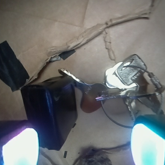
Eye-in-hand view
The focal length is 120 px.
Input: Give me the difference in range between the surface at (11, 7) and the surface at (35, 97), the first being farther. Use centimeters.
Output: 3.5
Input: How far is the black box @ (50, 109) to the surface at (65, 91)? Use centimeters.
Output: 2.1
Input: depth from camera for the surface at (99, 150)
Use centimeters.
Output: 11.8
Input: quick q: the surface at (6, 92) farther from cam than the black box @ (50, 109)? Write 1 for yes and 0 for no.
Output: 1
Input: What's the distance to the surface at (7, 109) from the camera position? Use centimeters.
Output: 11.1
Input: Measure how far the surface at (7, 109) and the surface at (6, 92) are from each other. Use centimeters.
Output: 1.7
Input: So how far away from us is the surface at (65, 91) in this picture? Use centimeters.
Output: 9.0
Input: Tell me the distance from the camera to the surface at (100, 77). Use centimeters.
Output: 10.9
